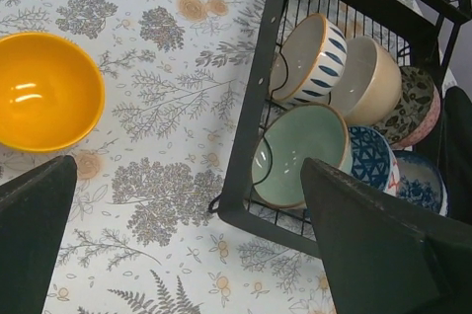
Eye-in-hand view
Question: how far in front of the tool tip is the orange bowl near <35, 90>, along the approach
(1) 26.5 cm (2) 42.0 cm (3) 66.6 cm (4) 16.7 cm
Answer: 4

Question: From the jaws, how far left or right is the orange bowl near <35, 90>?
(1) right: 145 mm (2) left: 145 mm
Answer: 2

